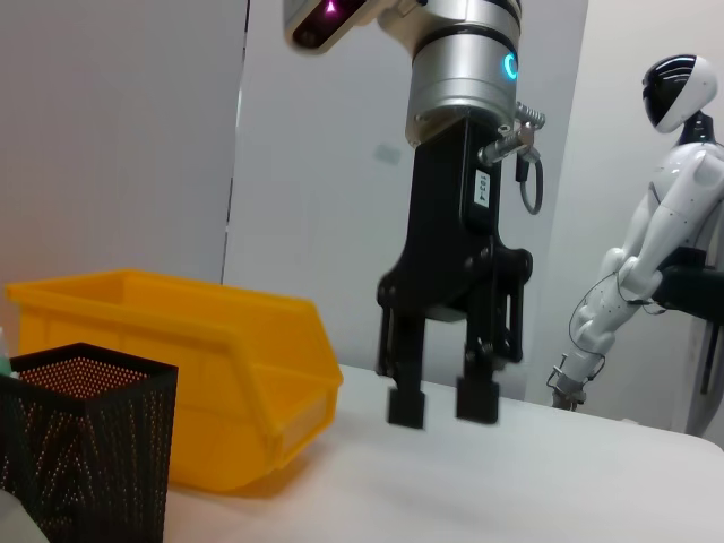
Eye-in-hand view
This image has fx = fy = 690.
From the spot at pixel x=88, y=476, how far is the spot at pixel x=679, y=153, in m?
That's roughly 1.894 m.
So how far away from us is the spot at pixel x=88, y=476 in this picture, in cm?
The spot at pixel x=88, y=476 sits about 33.4 cm away.
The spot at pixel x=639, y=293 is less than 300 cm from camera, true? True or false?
True
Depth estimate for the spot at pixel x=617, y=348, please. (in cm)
245.4 cm.
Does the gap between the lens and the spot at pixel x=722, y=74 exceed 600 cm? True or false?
False
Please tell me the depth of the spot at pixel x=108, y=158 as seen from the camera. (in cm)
The spot at pixel x=108, y=158 sits about 64.2 cm away.
